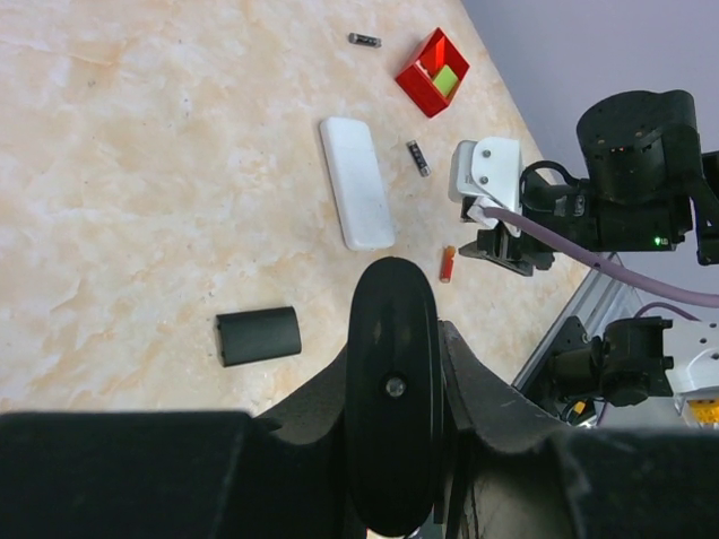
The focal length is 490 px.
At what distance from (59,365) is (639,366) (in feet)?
1.644

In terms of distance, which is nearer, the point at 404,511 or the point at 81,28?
the point at 404,511

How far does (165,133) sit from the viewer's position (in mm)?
392

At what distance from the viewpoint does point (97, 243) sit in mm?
344

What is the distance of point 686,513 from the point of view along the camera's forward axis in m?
0.031

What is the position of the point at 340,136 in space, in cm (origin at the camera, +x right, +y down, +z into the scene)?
(-1.7, -12.9, 47.6)

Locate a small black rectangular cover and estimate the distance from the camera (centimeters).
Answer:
[257, 335], 38.6 centimeters

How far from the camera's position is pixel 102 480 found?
0.033 meters

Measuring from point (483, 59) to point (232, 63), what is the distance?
0.415 meters

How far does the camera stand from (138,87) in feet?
1.275

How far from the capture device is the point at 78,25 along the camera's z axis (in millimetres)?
376

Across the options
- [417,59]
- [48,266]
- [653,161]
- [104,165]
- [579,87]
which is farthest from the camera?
[579,87]

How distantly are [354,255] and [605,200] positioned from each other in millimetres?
229

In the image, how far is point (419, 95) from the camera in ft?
1.883

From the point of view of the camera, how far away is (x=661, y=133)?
0.282m

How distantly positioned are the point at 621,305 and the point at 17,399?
78.1 cm

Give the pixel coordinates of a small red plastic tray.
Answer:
(419, 83)

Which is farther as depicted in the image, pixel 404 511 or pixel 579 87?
pixel 579 87

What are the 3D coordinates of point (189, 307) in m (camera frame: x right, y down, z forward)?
(-0.122, 0.028, 0.368)
